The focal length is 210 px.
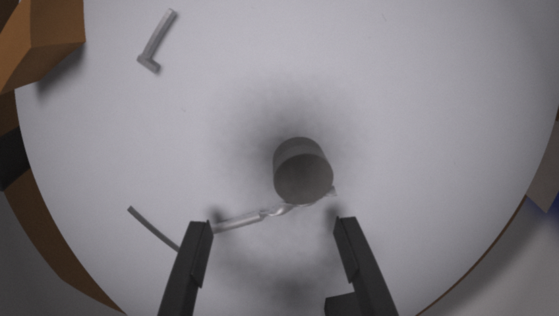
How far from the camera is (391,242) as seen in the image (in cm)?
17.0

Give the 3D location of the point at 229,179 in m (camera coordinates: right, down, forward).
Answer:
(-0.032, 0.014, 0.127)

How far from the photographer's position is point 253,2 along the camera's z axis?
81 mm

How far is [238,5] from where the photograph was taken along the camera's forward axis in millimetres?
82

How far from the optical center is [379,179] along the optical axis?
13.3cm

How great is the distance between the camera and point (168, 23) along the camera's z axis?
7.9 centimetres

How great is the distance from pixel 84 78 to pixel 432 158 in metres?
0.261

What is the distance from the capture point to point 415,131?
11.7 centimetres

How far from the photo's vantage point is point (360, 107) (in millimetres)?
109

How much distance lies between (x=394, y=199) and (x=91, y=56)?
0.797 feet

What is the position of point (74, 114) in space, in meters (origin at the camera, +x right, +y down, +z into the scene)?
(-0.155, -0.033, 0.097)

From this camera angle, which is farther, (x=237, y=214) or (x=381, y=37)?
(x=237, y=214)

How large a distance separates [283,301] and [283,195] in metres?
0.192

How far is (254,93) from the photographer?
10.4 cm

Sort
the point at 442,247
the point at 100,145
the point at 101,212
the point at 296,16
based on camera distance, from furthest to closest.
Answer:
1. the point at 442,247
2. the point at 101,212
3. the point at 100,145
4. the point at 296,16

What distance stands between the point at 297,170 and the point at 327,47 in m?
0.066

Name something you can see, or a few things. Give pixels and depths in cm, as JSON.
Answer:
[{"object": "cube", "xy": [342, 305], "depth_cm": 20.1}, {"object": "cylinder", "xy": [301, 171], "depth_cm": 10.1}, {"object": "hex key", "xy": [154, 42], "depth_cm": 8.2}]

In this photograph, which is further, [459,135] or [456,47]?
[459,135]
